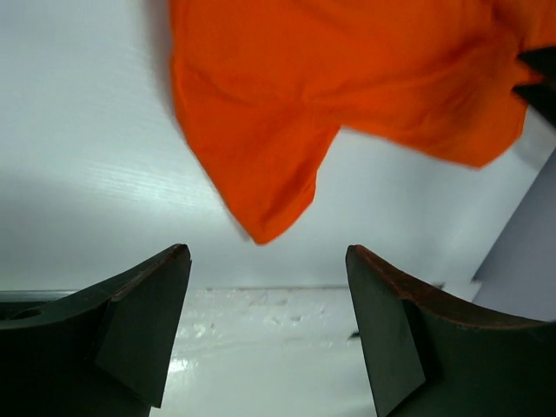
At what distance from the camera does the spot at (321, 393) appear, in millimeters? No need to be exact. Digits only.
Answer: 622
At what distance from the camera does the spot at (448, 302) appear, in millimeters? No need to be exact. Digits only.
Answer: 82
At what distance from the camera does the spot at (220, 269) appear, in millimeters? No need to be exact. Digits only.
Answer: 354
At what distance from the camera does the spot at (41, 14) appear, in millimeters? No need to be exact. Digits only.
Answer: 193
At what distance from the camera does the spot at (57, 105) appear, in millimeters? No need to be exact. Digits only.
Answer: 216
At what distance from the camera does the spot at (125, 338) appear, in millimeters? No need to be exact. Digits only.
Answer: 88
